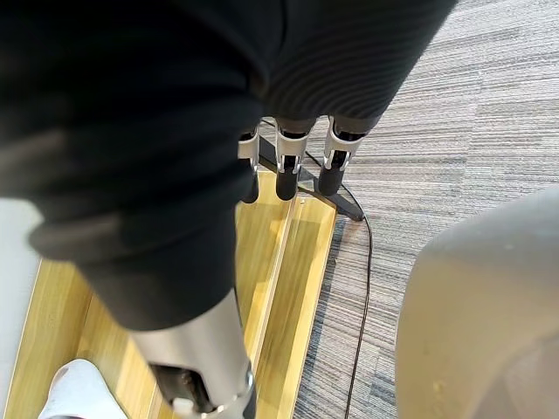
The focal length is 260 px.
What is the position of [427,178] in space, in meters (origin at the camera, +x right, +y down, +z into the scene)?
(0.314, -0.087, 0.529)

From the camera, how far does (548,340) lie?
101 millimetres

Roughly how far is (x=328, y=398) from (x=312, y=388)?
0.139 feet

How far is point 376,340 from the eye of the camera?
53.4 cm

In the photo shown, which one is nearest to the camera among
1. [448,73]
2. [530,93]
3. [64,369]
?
[64,369]

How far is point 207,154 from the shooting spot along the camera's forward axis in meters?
0.05

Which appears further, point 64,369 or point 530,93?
point 530,93

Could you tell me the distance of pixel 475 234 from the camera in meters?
0.09

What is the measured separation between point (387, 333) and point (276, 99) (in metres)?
0.57

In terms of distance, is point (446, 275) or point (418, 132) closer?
point (446, 275)

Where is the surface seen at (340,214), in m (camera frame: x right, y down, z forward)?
(0.162, -0.017, 0.628)

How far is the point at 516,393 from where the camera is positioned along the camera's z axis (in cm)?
10.4

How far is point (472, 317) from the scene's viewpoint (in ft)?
0.38

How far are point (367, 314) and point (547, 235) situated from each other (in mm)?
526

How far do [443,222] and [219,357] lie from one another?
1.825 feet

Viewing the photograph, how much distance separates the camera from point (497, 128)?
473 mm

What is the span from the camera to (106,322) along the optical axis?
1.221ft

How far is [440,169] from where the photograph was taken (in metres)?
0.52

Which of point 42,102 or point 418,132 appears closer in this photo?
point 42,102

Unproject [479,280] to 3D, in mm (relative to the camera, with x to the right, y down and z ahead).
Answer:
(69, 20, 87)

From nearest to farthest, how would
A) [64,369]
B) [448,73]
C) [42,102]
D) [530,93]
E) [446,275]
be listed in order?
1. [42,102]
2. [446,275]
3. [64,369]
4. [530,93]
5. [448,73]

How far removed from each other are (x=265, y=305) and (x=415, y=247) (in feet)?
1.07

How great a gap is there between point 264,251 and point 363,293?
0.27 m
